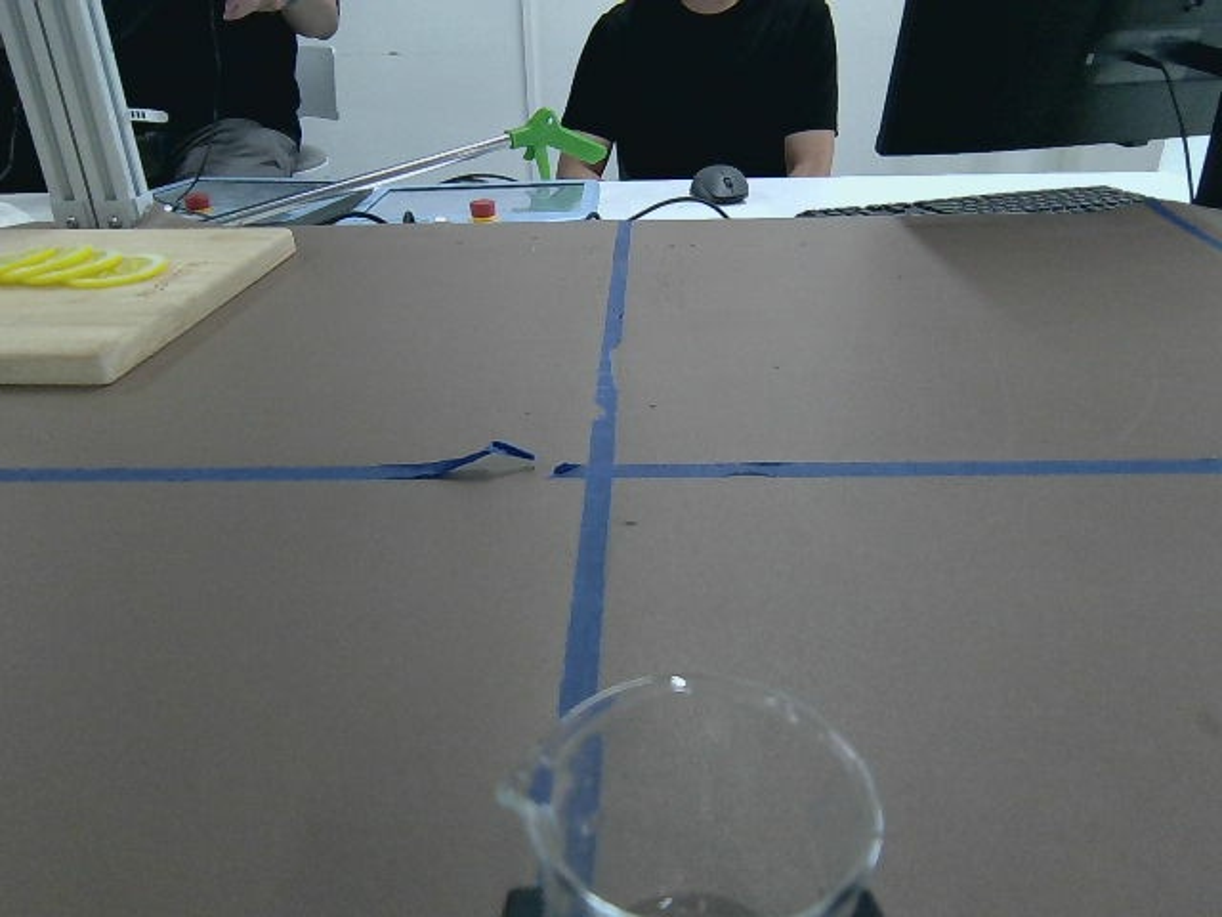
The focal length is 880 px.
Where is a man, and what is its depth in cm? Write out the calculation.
Position in the image: (684, 85)
Endpoints: (571, 89), (837, 89)
Size in pixels = 837 - 571 = 266 px
Physical size: about 47.9 cm
Distance from the camera = focal length * physical size / size in pixels = 880 * 47.9 / 266 = 158.5 cm
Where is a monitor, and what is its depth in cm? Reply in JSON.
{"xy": [999, 75], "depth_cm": 70.7}
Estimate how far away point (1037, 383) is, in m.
0.41
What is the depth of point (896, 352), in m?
0.44
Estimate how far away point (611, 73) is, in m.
1.59
